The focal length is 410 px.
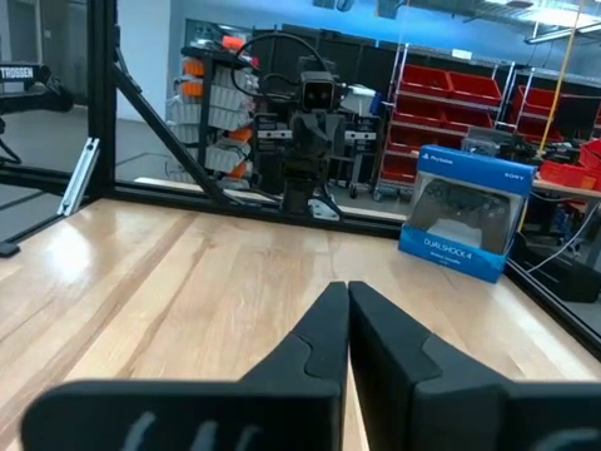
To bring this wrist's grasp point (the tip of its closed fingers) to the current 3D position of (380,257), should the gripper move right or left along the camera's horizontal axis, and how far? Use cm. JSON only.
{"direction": "right", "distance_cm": 11.6}

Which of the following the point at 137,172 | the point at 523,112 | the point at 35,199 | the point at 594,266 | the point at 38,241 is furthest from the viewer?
the point at 523,112

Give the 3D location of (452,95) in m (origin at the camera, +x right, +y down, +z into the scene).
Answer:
(1.454, -1.239, 3.845)

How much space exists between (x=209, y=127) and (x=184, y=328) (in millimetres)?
2387

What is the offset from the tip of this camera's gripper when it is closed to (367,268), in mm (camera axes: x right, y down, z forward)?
(87, 45, 491)

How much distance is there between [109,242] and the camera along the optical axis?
1.837ft

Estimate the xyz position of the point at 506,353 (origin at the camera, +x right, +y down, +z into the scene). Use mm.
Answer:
(225, 140, 437)

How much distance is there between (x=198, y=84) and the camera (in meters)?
2.50

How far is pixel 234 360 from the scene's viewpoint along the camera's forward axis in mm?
364

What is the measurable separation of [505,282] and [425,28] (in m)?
4.47

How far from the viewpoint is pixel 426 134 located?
3.97 metres

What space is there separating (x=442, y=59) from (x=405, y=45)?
1.464ft

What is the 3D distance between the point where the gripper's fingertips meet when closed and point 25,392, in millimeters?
300

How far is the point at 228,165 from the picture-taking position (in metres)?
2.71

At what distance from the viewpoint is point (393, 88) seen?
383.7 centimetres

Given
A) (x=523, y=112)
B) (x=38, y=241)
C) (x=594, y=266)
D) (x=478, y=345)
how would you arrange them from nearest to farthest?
(x=478, y=345), (x=38, y=241), (x=594, y=266), (x=523, y=112)

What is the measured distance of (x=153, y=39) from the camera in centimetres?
461.2

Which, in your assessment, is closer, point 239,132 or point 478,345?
point 478,345

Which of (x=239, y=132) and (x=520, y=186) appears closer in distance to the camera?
(x=520, y=186)

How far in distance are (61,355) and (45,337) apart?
1.24 inches

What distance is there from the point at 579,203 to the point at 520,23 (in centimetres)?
220.7

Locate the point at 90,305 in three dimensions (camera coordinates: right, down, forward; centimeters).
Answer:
(-21.3, 8.1, 41.1)

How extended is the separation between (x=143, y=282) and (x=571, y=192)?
99.58 inches

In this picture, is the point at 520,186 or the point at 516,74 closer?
the point at 520,186

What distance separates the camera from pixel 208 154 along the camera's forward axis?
265.0cm

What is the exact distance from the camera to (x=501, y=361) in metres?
0.42

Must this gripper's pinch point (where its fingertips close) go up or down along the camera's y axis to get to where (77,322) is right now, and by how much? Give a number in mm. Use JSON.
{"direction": "down", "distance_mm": 73}
